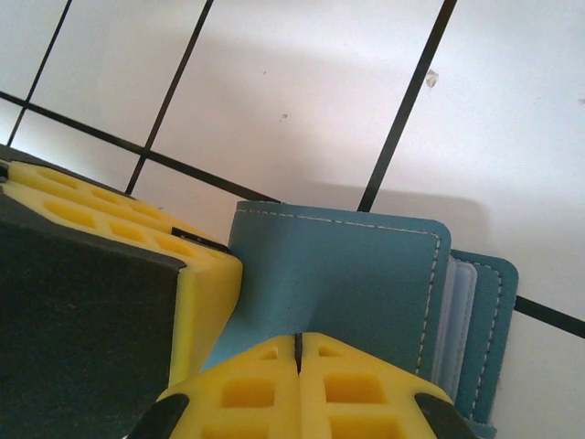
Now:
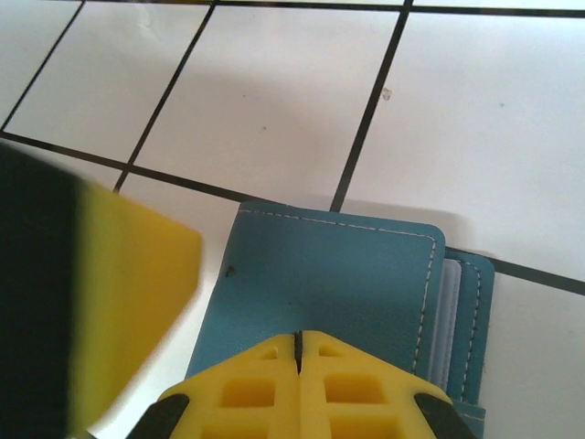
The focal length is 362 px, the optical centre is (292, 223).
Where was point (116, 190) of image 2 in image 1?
[134, 177]
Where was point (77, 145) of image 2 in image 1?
[97, 123]
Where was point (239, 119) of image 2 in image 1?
[259, 102]
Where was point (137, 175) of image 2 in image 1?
[155, 162]
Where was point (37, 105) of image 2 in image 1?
[58, 74]
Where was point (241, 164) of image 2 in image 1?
[260, 157]
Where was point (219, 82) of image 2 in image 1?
[238, 54]
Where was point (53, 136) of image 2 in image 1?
[74, 111]
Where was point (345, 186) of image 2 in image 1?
[371, 194]
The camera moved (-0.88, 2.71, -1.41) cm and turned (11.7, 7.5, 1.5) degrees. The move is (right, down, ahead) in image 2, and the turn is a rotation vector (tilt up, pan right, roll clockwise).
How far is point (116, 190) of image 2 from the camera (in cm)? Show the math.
Same point in image 1: (134, 177)
Lens distortion: small
Corrected for the turn = (134, 177) rotated by (-11.7, -7.5, -1.5) degrees = (74, 256)
Parallax in y = 256 − 190 = 66 px
Pixels from centre = 256 − 223 = 33 px
Depth = (focal length × move down − pixels from centre × move ahead) / parallax = (362 × 2.71 − 33 × (-1.41)) / 66 = (981.02 − (-46.53)) / 66 = 1027.55 / 66 = 15.6 cm
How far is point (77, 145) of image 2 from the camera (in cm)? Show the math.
Same point in image 1: (97, 123)
Lens distortion: small
Corrected for the turn = (97, 123) rotated by (-11.7, -7.5, -1.5) degrees = (37, 200)
Parallax in y = 200 − 145 = 55 px
Pixels from centre = 200 − 223 = -23 px
Depth = (focal length × move down − pixels from centre × move ahead) / parallax = (362 × 2.71 − (-23) × (-1.41)) / 55 = (981.02 − 32.43) / 55 = 948.59 / 55 = 17.2 cm
